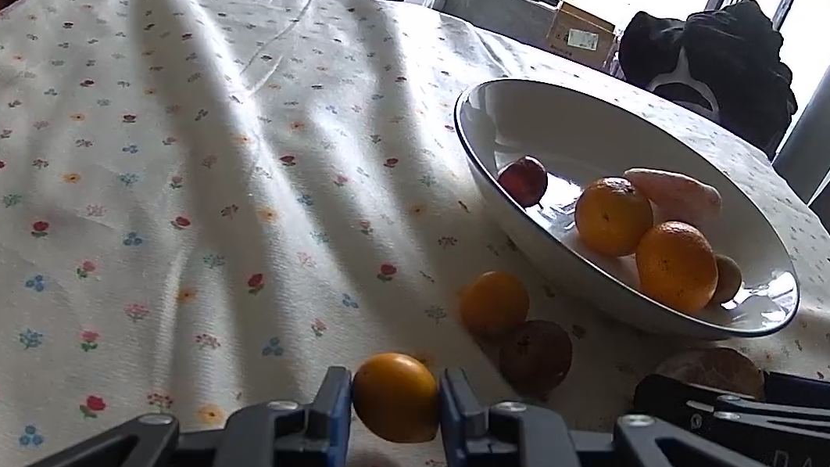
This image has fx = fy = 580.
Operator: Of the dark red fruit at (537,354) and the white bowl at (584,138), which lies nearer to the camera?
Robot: The dark red fruit is closer to the camera.
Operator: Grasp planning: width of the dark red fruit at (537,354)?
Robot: Around 0.026 m across.
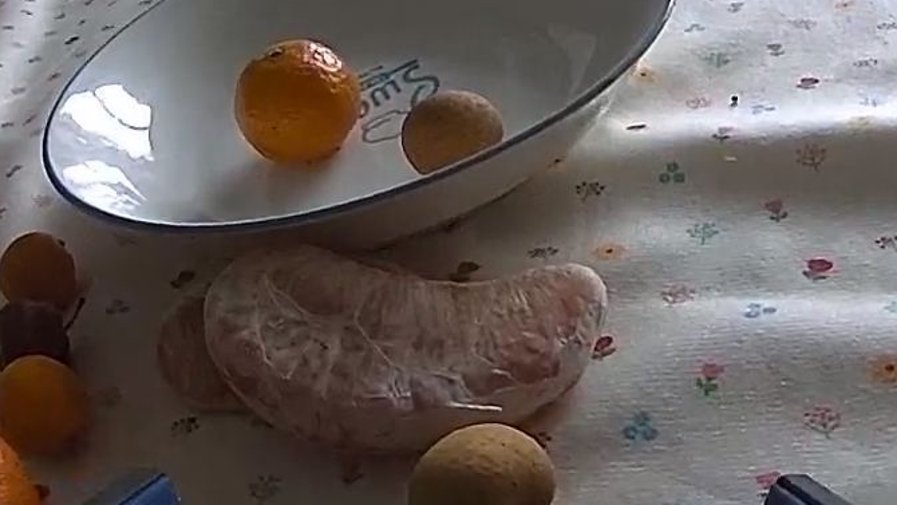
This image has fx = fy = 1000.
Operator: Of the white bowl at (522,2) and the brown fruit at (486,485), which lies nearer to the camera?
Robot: The brown fruit is closer to the camera.
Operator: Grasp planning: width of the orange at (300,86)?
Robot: Around 0.039 m across.
